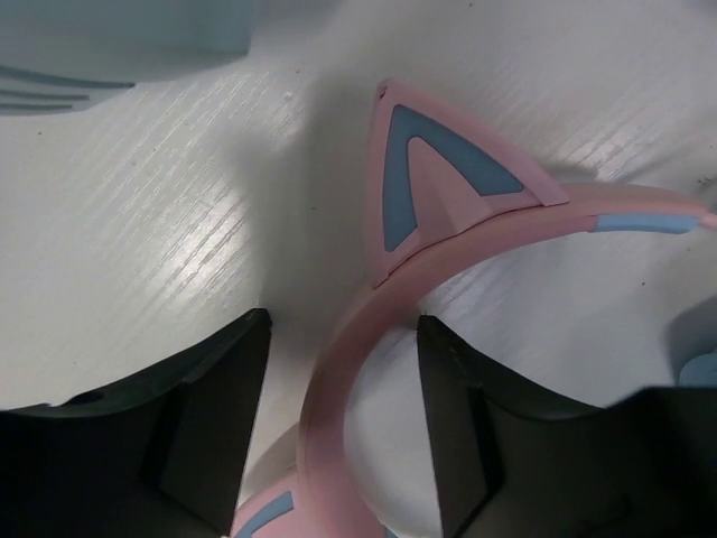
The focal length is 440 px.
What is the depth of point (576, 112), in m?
0.129
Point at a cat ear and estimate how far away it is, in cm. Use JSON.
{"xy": [444, 174], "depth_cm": 10.7}
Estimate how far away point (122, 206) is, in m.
0.136
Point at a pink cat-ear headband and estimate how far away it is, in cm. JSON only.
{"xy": [459, 196], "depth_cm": 10.9}
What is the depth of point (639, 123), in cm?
13.0
